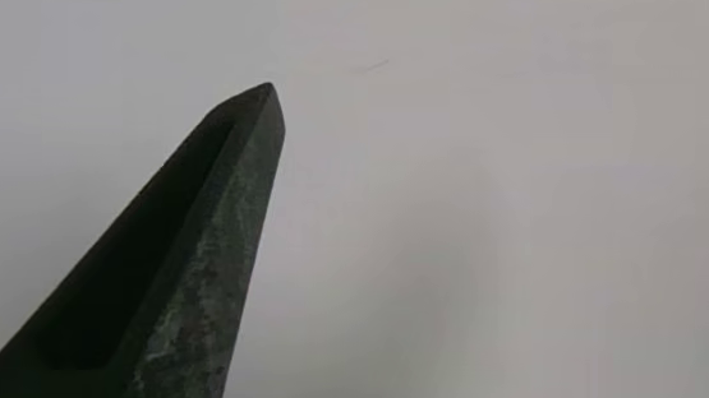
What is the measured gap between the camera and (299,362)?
0.916ft

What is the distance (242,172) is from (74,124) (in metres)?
0.231

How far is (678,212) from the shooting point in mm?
264

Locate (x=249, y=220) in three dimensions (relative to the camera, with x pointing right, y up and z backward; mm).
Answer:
(-13, -3, -112)

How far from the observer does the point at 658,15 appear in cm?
28.6

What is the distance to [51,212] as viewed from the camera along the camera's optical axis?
12.38 inches

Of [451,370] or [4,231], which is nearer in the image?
[451,370]

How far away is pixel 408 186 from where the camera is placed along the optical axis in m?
0.288

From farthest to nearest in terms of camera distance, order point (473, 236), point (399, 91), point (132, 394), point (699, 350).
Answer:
1. point (399, 91)
2. point (473, 236)
3. point (699, 350)
4. point (132, 394)

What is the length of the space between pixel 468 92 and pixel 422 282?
7.0 cm

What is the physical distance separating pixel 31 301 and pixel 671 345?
21.3 centimetres

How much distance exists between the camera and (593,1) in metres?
0.293

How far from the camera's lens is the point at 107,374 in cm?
8.0

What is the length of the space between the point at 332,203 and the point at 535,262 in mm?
73

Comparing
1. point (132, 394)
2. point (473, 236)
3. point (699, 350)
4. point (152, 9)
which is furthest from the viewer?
point (152, 9)

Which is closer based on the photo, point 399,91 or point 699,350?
point 699,350

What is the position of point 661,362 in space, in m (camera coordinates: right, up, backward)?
(0.097, -0.053, -0.252)

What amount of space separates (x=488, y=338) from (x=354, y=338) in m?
0.044

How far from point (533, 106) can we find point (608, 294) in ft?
0.234

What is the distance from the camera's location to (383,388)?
270mm

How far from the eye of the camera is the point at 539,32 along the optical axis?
0.294 metres

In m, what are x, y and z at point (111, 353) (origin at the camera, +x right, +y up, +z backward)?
(-0.021, -0.014, -0.083)
